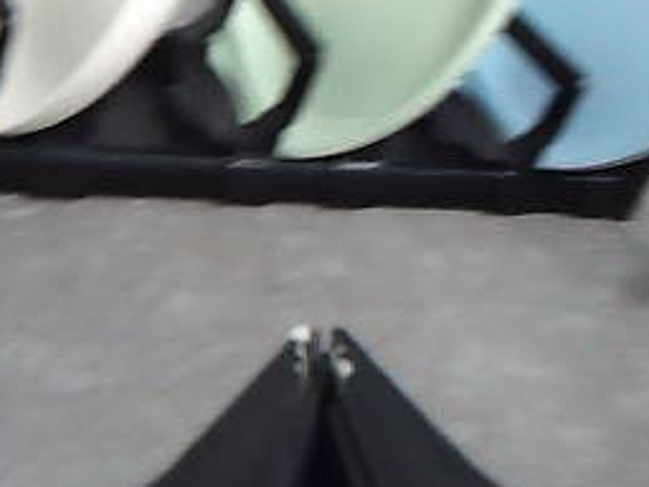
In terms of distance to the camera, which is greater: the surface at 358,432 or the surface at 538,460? surface at 538,460
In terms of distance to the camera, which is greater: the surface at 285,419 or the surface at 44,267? surface at 44,267
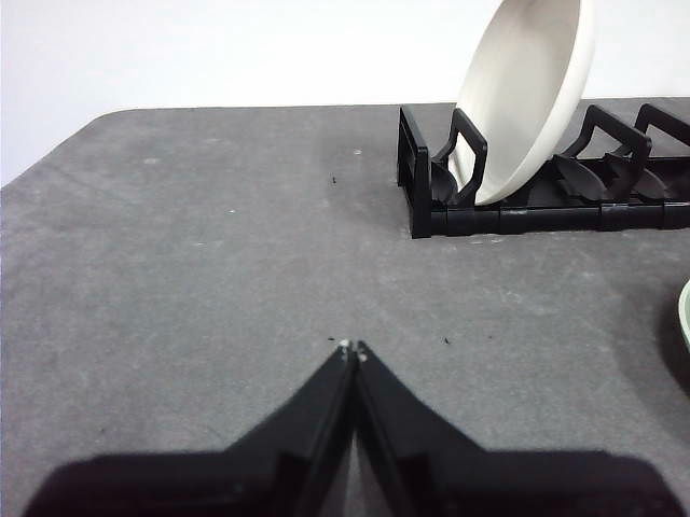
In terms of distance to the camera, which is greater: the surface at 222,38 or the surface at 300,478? surface at 222,38
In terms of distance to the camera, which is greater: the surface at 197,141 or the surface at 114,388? surface at 197,141
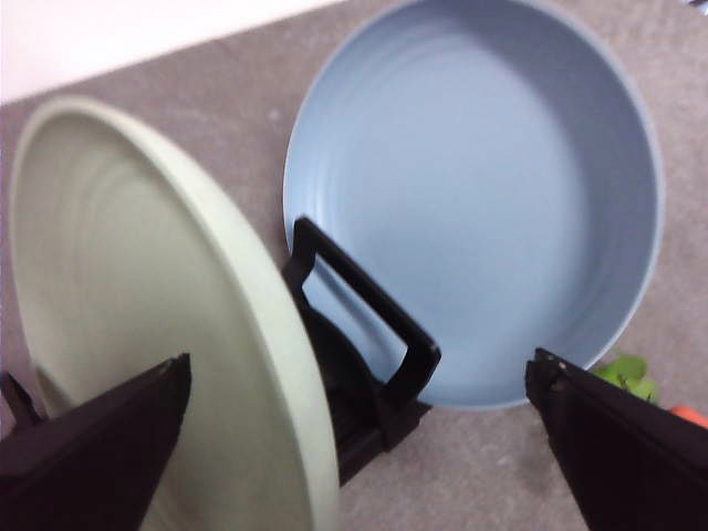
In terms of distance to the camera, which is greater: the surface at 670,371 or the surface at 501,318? surface at 670,371
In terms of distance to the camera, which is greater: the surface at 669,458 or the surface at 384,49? surface at 384,49
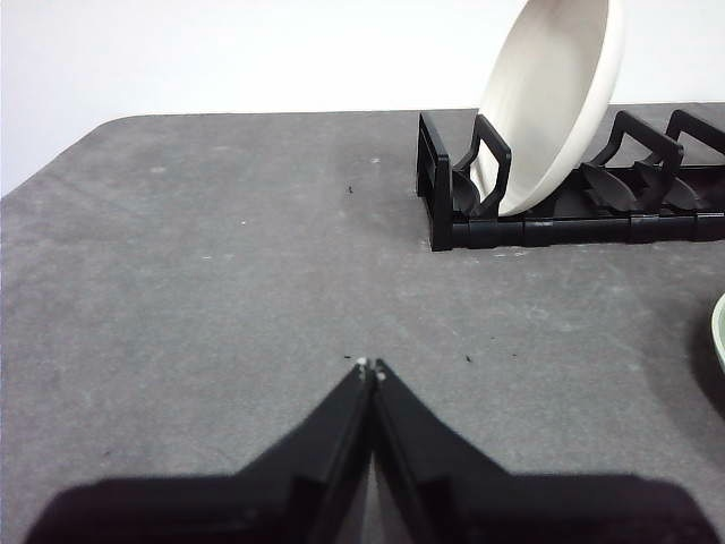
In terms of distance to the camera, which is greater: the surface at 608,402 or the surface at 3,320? surface at 3,320
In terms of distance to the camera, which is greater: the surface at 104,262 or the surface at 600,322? surface at 104,262
